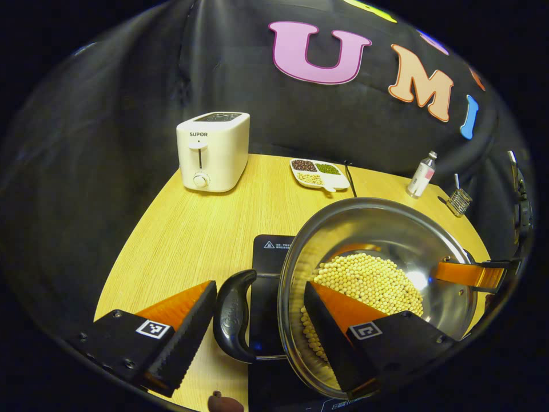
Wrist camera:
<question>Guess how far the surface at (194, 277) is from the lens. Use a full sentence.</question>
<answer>As far as I can tell, the surface at (194, 277) is 8.5 inches from the camera.</answer>
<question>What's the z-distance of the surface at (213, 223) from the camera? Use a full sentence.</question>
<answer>The surface at (213, 223) lies at roughly 12.1 inches from the camera.</answer>
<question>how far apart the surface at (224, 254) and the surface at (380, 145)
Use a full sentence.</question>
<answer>The surface at (224, 254) and the surface at (380, 145) are 25.5 inches apart.</answer>
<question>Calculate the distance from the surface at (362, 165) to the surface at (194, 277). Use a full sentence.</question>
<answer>Measured point to point, the surface at (362, 165) and the surface at (194, 277) are 26.3 inches apart.</answer>
